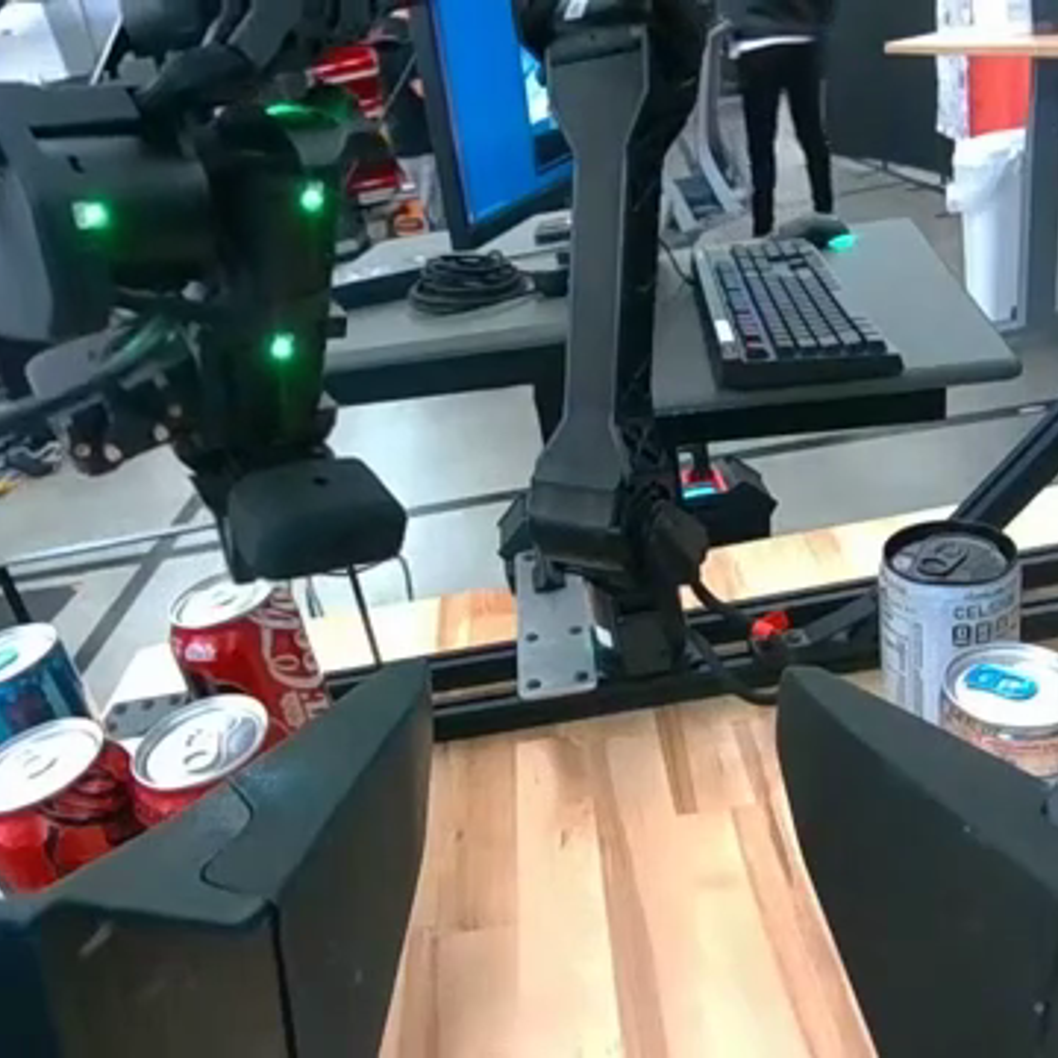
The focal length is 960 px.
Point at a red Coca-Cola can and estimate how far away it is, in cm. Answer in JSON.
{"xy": [239, 636], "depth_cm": 44.5}
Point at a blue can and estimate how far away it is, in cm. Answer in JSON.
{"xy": [13, 677], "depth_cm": 42.7}
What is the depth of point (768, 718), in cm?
57.1
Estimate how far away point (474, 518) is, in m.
2.82
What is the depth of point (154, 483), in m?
3.58
